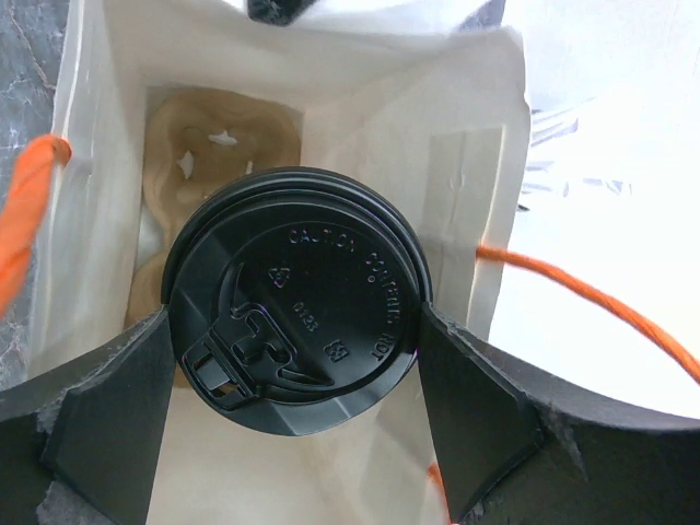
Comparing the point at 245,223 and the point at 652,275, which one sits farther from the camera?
the point at 652,275

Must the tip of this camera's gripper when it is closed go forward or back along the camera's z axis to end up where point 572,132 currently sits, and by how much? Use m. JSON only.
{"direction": "forward", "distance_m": 0.274}

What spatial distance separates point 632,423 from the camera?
2.48 inches

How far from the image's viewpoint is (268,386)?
14.7 cm

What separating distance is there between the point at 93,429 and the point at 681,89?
74.1 cm

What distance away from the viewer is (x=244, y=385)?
0.14 meters

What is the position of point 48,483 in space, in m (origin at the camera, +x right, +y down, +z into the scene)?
(-0.045, 0.033, 0.066)

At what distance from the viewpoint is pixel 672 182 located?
0.62 meters

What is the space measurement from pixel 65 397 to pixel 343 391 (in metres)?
0.09

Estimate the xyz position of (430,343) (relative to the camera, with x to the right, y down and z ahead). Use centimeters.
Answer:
(2.2, 2.3, 13.3)

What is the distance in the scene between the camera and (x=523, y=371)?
0.316 feet

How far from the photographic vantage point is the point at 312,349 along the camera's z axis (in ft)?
0.48

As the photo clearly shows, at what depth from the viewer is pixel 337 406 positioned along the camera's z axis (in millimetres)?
151

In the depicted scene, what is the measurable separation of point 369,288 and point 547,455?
0.08m

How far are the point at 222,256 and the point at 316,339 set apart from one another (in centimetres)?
3.8

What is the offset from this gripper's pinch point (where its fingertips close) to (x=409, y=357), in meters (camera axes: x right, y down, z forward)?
(0.035, 0.012, 0.001)

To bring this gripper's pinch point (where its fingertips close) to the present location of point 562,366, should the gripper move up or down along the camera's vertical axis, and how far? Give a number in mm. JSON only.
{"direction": "down", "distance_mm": 131}

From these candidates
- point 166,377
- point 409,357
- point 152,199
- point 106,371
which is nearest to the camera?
point 106,371

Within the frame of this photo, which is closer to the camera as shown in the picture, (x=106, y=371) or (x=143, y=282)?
(x=106, y=371)

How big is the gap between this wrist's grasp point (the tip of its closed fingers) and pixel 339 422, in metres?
0.04

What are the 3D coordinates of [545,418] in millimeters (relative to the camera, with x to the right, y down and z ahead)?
(29, 23, 74)

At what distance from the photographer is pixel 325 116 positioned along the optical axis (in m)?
0.28

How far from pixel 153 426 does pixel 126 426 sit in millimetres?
19

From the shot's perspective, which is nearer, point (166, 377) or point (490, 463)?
point (490, 463)

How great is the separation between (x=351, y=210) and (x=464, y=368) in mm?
55

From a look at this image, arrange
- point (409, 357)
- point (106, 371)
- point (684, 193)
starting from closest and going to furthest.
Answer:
point (106, 371)
point (409, 357)
point (684, 193)

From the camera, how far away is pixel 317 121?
28.8 cm
